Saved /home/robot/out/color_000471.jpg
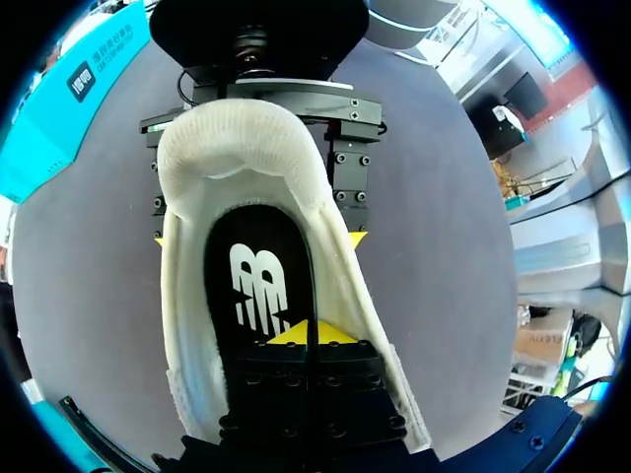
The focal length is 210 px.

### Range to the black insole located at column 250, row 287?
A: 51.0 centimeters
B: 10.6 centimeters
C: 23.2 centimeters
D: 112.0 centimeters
B

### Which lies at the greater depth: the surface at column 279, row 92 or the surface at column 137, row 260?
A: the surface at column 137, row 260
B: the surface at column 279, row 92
A

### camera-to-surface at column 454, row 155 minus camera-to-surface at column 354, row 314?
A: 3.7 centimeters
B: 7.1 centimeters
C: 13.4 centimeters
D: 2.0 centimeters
C

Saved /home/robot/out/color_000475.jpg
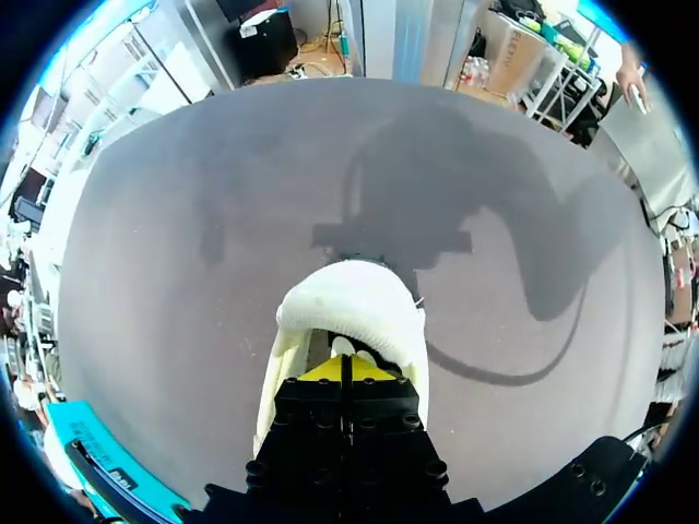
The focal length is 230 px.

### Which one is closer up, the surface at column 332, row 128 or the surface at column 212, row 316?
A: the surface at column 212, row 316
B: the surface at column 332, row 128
A

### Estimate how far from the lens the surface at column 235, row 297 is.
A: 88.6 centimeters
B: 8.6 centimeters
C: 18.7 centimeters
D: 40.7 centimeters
C

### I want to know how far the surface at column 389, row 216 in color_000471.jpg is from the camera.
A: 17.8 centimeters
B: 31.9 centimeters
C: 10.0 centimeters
A

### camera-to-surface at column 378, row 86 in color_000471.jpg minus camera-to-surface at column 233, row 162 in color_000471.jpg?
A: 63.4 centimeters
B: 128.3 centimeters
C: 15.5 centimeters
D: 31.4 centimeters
C

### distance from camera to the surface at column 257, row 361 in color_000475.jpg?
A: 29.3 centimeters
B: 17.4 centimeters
B

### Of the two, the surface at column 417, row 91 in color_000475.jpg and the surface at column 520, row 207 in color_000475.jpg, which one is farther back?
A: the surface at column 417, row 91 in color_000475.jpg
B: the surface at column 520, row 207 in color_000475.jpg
A

